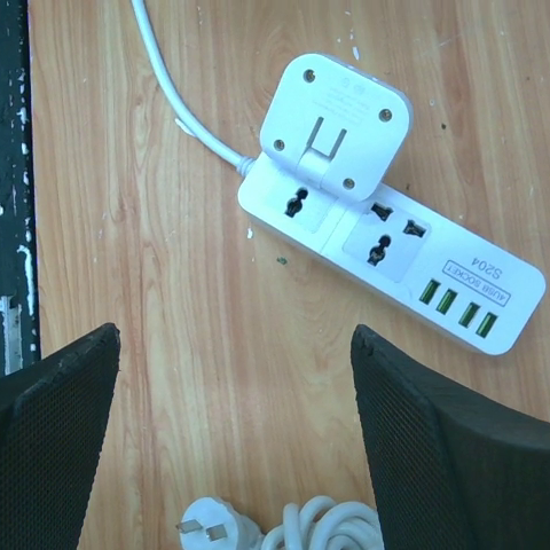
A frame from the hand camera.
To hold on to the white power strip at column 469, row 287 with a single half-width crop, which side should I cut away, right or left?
Left.

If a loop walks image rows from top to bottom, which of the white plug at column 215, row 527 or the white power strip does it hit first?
The white power strip.

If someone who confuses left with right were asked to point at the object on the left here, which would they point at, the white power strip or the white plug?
The white power strip.

